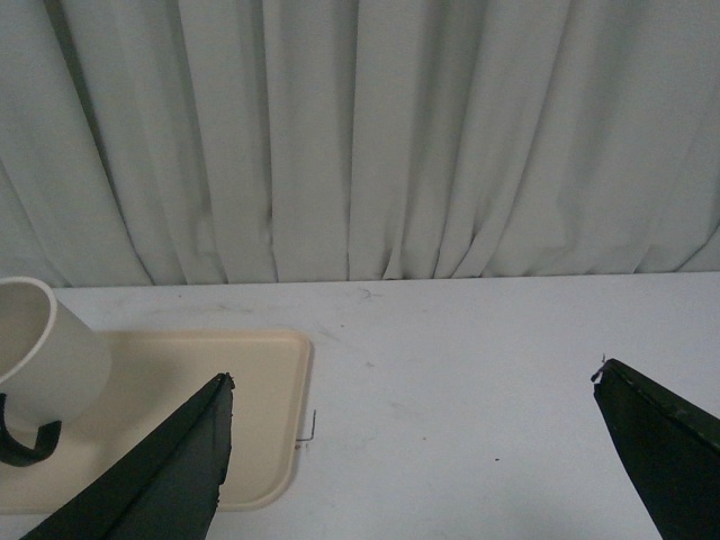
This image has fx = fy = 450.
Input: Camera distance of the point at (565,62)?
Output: ~46.5 centimeters.
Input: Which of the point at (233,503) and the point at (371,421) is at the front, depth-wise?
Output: The point at (233,503).
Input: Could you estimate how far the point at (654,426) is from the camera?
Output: ~8.1 centimeters.
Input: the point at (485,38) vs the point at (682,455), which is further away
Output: The point at (485,38).
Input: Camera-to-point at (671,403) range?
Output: ~8.0 centimeters.
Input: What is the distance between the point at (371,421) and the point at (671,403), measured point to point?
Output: ~36.5 centimeters.
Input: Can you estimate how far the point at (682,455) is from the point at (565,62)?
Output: ~49.2 centimeters.
